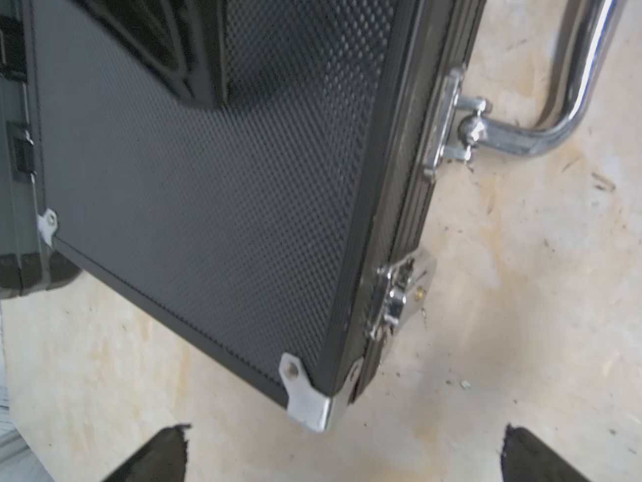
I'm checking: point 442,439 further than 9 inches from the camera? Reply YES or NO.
NO
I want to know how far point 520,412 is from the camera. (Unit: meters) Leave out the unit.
0.129
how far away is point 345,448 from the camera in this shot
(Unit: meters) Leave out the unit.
0.179
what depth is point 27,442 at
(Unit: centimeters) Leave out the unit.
50.1
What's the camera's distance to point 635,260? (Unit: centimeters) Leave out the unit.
10.5
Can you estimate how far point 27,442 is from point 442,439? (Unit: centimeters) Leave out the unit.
63.6
